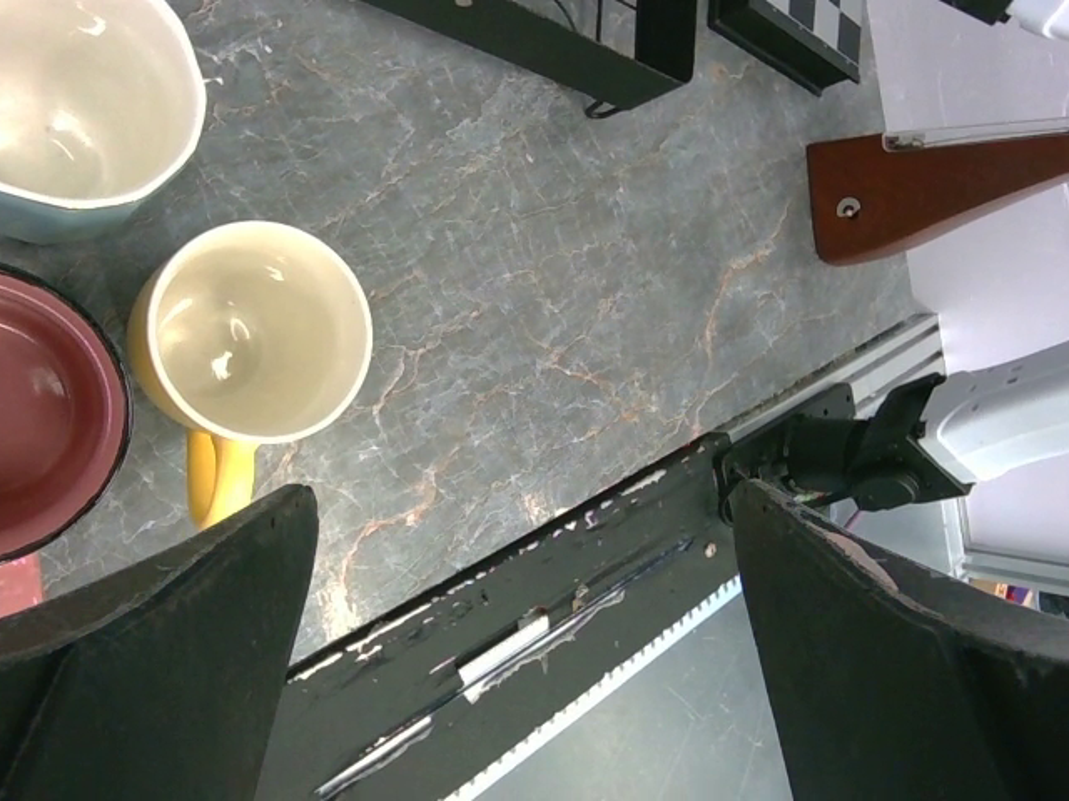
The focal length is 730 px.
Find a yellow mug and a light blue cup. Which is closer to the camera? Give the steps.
Yellow mug: at (251, 316), depth ≈ 34.2 cm
Light blue cup: at (44, 90), depth ≈ 28.8 cm
Depths: 28.8 < 34.2
Answer: light blue cup
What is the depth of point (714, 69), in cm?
56.4
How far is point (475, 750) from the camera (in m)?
0.432
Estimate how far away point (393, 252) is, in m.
0.401
